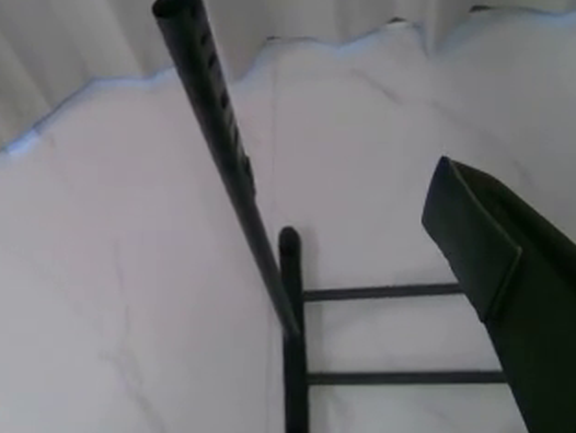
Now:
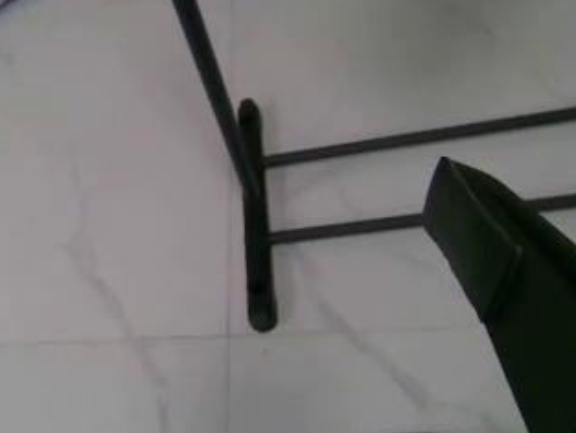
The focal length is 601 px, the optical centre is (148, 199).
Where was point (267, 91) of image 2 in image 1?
[306, 216]
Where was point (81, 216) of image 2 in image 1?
[126, 329]
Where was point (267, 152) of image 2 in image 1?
[307, 286]
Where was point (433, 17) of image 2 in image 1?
[472, 153]
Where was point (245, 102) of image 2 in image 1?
[286, 230]
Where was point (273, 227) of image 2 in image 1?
[311, 367]
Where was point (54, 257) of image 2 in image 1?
[99, 369]
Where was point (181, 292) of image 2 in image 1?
[221, 422]
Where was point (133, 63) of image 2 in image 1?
[175, 167]
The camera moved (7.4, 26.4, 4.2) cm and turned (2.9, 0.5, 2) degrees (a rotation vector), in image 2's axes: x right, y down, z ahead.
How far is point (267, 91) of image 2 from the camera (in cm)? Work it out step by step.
In image 1: (306, 216)
Lens distortion: small
Without the rotation = (306, 216) rotated by (-2.9, -0.5, -2) degrees = (302, 241)
Disparity in y = 241 - 91 = 150 px
Pixels from centre = 241 - 199 = 42 px
Depth = (focal length * move down - pixels from centre * move ahead) / disparity = (601 * 26.4 - 42 * 4.2) / 150 = (15866.4 - 176.4) / 150 = 15690 / 150 = 104.6 cm
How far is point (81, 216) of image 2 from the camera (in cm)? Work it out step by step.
In image 1: (126, 329)
Lens distortion: small
Without the rotation = (126, 329) rotated by (-2.9, -0.5, -2) degrees = (126, 362)
Disparity in y = 362 - 216 = 146 px
Pixels from centre = 362 - 199 = 163 px
Depth = (focal length * move down - pixels from centre * move ahead) / disparity = (601 * 26.4 - 163 * 4.2) / 146 = (15866.4 - 684.6) / 146 = 15181.8 / 146 = 104.0 cm
